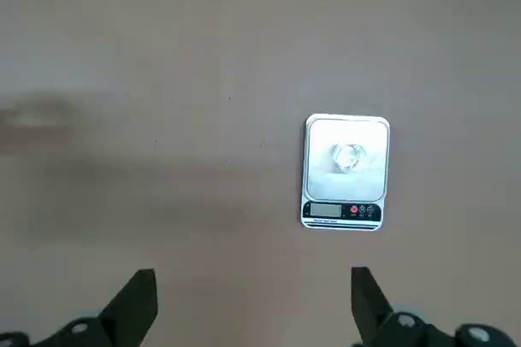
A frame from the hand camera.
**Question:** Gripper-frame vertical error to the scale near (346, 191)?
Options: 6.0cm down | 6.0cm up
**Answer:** 6.0cm down

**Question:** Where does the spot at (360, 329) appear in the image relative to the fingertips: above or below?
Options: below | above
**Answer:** below

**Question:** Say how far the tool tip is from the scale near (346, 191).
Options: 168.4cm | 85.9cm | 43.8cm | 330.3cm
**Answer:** 43.8cm

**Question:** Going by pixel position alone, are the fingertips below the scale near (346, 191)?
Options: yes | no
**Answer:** yes

